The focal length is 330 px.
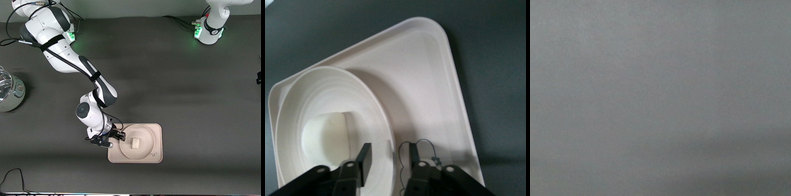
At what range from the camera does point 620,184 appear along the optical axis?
1.896 feet

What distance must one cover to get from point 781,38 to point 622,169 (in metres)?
0.347

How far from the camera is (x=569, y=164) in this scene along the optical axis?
575mm

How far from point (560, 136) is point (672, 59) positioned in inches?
9.15

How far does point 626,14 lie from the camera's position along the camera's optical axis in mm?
547

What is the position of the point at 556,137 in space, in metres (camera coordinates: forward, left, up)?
(0.570, 0.179, -0.069)

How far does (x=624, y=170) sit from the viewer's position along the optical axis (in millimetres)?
575

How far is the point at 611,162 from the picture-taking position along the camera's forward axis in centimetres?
57.4

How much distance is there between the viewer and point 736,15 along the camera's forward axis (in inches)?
21.43

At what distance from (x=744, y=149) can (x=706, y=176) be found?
8.2 cm

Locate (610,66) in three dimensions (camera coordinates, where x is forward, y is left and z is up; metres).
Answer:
(0.556, 0.082, 0.052)

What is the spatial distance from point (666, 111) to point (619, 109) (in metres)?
0.080

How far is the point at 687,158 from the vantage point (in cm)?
57.1

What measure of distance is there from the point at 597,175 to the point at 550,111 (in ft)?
0.445

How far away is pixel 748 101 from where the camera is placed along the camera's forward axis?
559 mm

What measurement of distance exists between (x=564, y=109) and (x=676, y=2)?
0.255 meters

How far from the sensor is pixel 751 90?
1.827 ft

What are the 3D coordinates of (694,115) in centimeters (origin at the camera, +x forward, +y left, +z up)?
(56.3, -5.7, -3.1)
